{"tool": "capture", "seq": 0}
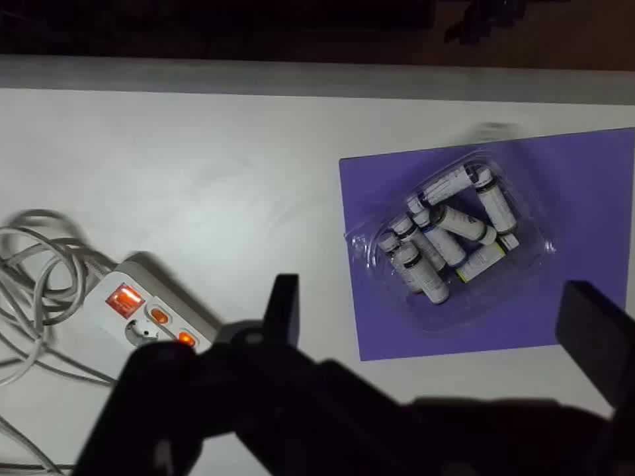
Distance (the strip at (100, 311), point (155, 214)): 12.7cm
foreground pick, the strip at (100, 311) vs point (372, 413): point (372, 413)
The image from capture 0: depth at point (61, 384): 64.7cm
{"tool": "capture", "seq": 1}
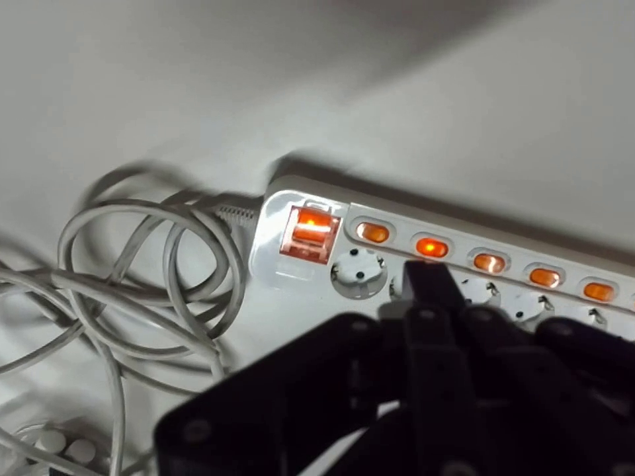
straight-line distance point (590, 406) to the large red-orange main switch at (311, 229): 24.0cm
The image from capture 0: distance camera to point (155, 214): 57.5cm
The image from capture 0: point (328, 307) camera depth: 59.8cm
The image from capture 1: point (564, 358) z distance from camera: 11.1cm
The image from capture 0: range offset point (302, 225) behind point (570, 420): 47.7cm
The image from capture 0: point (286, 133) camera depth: 53.7cm
